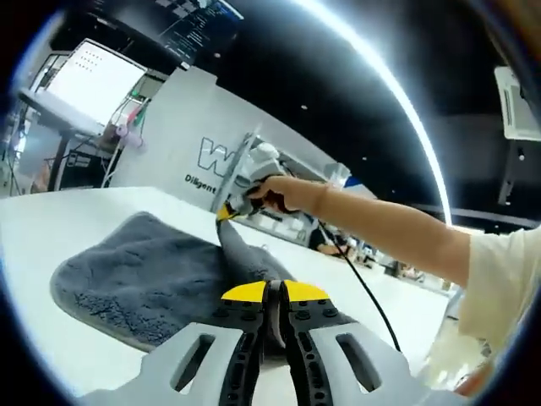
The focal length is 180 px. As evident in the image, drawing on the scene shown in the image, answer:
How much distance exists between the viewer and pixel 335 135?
2967mm

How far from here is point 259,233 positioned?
46.39 inches

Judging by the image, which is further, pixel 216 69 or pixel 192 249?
pixel 216 69

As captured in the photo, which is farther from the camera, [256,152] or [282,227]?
[282,227]

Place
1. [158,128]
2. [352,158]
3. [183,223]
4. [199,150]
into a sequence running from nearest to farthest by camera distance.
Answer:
[183,223], [158,128], [199,150], [352,158]

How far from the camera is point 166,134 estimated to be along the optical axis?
218.2 cm

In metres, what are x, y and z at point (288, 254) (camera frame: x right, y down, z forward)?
(0.068, 0.231, 0.779)

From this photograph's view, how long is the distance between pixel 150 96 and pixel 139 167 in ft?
5.588

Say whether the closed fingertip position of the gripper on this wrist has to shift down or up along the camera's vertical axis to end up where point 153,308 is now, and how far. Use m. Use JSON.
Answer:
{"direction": "down", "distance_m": 0.038}

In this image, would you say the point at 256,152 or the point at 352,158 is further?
the point at 352,158

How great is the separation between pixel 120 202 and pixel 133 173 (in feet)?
7.766

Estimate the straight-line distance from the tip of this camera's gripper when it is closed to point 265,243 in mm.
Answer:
699

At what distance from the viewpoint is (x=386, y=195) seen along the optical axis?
4255 millimetres

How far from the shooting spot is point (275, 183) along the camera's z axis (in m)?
0.332

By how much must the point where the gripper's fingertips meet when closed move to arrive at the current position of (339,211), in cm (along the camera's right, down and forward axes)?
(10.5, -3.7, 14.2)

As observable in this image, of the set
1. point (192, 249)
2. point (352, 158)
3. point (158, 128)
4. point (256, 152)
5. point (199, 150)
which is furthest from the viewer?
point (352, 158)

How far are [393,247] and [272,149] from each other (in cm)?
28.5

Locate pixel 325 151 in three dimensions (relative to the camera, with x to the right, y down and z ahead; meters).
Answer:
(1.085, -1.065, 3.568)

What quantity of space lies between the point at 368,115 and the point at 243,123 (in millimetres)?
2019

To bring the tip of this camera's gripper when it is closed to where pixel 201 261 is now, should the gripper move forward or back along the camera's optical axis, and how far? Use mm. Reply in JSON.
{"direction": "forward", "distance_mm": 135}

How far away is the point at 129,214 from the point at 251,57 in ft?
8.328

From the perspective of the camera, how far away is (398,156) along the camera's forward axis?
267.2cm

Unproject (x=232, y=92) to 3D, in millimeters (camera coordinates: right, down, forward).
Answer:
(-700, -1898, 2633)

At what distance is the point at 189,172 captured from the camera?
8.214 feet

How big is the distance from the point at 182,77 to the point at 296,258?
118.67 inches

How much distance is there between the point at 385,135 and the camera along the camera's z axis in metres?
2.382

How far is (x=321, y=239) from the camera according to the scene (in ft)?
5.809
